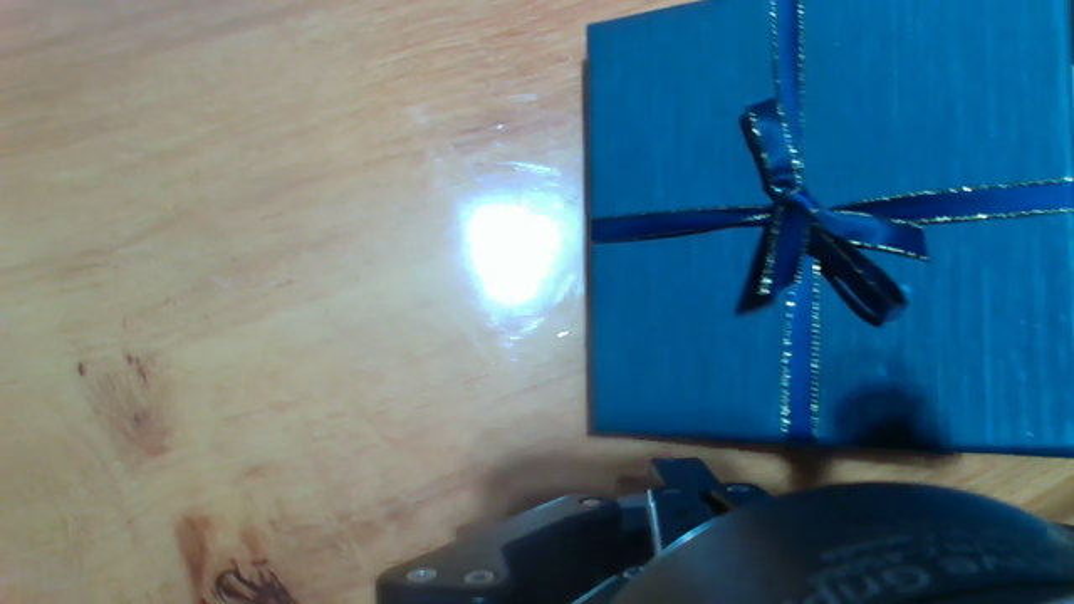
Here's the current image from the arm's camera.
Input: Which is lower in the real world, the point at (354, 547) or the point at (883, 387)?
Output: the point at (354, 547)
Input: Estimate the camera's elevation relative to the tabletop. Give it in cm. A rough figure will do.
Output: 30 centimetres
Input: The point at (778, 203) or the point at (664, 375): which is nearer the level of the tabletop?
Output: the point at (664, 375)
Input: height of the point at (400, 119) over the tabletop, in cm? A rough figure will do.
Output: 0 centimetres
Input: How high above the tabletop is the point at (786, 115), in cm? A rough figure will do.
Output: 6 centimetres
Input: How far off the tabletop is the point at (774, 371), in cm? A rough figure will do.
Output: 6 centimetres
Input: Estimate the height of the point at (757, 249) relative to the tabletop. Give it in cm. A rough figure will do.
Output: 6 centimetres
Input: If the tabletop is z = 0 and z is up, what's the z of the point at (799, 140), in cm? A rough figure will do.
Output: 7 centimetres
